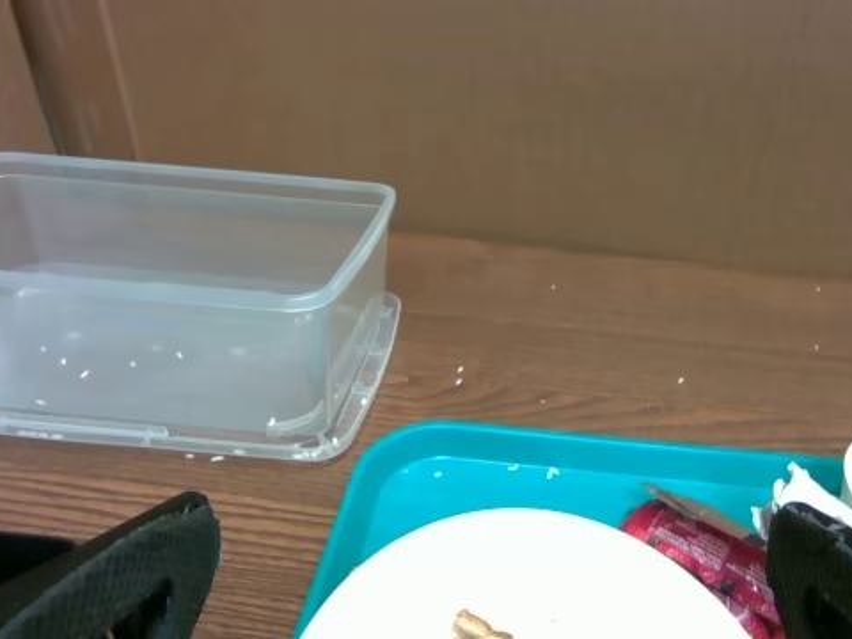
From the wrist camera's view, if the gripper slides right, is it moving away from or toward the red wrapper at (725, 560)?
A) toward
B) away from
A
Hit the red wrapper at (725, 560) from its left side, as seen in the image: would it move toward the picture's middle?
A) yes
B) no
B
